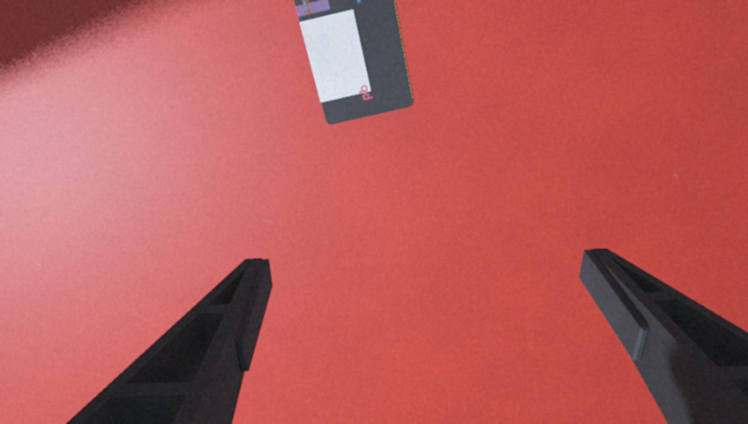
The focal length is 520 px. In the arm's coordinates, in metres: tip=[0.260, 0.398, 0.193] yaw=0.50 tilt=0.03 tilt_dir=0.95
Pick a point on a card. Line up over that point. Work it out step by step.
Card: pixel (355, 56)
Going straight down, the gripper lands at: (375, 65)
Gap right in the picture: about -0.011 m
Gap up in the picture: about 0.005 m
Picture right, in the arm's axes = (cos(yaw), sin(yaw)) = (cos(0.50), sin(0.50)) = (0.878, 0.479)
Picture up, in the arm's axes = (-sin(yaw), cos(yaw)) = (-0.479, 0.878)
Move = gap right * picture right + gap up * picture up = -0.011 * (0.878, 0.479) + 0.005 * (-0.479, 0.878) = (-0.012, -0.001) m
Target = tip + move = (0.260, 0.398) + (-0.012, -0.001) = (0.248, 0.397) m
Distance to move = sqrt((-0.012)^2 + (-0.001)^2) = 0.012 m
Lined up before moving (within 0.02 m)? 0.012 < 0.02, so yes
